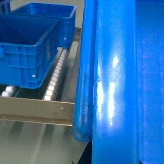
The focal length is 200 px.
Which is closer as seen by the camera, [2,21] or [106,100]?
[106,100]

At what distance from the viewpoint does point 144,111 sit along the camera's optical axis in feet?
0.74

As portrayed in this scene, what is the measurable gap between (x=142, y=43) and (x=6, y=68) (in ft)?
1.85

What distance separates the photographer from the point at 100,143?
0.219ft

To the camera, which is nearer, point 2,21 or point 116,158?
point 116,158

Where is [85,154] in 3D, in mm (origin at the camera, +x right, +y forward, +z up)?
(1, 70, -26)

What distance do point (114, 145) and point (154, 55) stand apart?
0.21 meters

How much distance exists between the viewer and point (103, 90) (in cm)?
7.4

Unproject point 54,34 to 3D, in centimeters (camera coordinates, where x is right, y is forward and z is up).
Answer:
(-12.7, 95.1, 21.5)

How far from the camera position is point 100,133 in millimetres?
68

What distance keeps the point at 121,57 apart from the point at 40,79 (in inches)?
27.84

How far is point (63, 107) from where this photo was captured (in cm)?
67.6

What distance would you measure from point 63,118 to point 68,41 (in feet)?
1.88

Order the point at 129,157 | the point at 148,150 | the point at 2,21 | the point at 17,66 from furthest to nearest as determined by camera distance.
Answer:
the point at 2,21, the point at 17,66, the point at 148,150, the point at 129,157

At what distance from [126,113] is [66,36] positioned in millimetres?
1092

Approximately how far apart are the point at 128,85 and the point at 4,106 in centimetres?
67.2

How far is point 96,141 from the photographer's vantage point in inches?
2.72

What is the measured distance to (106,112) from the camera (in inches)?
2.79

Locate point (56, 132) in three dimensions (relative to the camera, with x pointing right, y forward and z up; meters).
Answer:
(-0.129, 1.029, -0.261)

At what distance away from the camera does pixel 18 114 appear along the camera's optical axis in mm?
695

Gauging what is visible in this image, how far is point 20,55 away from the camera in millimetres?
679

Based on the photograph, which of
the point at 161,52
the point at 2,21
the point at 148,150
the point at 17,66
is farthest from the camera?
the point at 2,21

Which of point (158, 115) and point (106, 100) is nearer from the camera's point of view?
point (106, 100)
